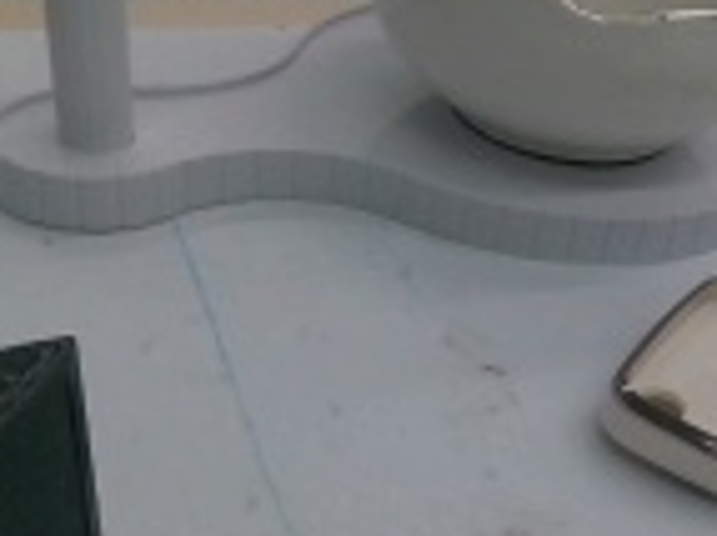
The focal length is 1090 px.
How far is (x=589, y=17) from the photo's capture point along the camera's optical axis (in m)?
0.27

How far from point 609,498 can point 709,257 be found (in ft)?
0.37

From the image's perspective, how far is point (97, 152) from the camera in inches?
12.05

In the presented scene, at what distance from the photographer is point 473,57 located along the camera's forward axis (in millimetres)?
294

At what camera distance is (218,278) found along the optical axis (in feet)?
0.94

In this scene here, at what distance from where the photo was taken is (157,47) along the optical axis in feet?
1.29

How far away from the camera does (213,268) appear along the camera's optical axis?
0.29 metres

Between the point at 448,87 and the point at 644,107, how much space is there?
0.184 feet

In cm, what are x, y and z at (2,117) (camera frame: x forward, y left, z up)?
(31.9, 9.6, 4.1)

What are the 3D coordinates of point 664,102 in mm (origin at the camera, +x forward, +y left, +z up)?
(289, -83, 45)

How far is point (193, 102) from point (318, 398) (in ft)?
0.40

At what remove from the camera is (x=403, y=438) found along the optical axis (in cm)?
24.0

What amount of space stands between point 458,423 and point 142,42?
0.695ft

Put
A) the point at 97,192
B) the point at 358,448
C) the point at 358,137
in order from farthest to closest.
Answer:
1. the point at 358,137
2. the point at 97,192
3. the point at 358,448

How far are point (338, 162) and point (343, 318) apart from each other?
0.06 metres

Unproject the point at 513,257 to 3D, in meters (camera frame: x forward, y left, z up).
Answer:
(0.304, -0.044, 0.003)

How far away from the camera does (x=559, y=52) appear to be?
27.9cm

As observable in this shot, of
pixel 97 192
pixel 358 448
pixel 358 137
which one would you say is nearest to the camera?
pixel 358 448

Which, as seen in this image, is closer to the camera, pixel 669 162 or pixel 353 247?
pixel 353 247

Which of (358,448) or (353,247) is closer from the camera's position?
(358,448)

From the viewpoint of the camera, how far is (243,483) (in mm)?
226

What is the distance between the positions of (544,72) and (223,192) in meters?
0.10

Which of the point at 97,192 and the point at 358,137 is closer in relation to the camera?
the point at 97,192
